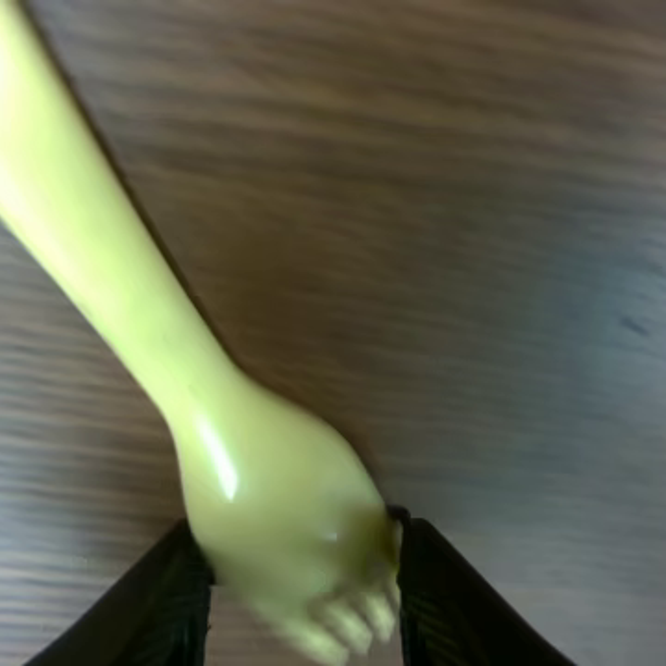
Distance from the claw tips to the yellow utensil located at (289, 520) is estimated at 0.7 centimetres.
